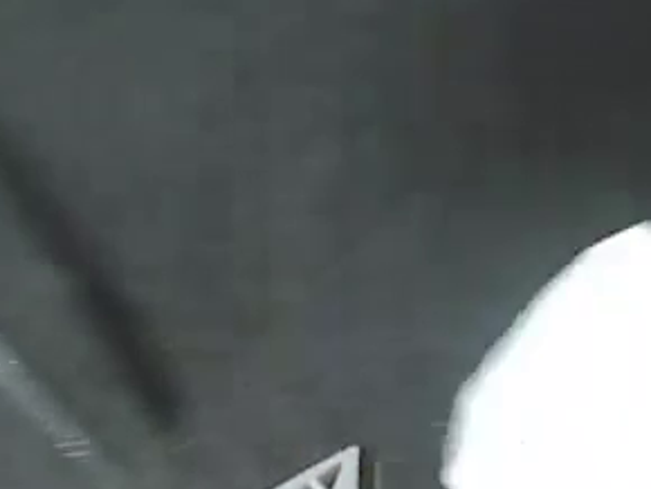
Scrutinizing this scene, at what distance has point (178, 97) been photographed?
6.44 inches

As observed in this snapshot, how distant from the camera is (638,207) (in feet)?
0.53

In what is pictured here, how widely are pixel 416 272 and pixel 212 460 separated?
4.8cm

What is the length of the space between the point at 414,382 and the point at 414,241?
24 mm

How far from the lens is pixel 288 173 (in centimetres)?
16.4

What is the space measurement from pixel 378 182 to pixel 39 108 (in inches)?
2.11

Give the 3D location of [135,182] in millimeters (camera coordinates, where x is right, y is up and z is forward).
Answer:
(-30, 10, 167)

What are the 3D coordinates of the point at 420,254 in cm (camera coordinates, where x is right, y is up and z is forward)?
(1.5, -0.2, 16.5)

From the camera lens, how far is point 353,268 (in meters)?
0.17

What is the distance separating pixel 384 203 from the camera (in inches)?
6.46

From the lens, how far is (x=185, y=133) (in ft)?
0.54

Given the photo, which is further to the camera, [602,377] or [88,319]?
[88,319]

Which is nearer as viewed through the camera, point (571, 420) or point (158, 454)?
point (571, 420)

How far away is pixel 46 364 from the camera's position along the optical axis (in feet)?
0.57

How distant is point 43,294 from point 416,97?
68 millimetres

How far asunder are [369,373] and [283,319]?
0.02 meters

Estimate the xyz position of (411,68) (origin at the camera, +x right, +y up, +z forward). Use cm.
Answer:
(1.3, 2.7, 16.0)

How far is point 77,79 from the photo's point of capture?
165mm

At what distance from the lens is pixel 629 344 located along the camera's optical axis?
0.14 meters

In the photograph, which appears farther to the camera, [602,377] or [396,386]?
[396,386]

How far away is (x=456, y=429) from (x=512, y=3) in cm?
7.0
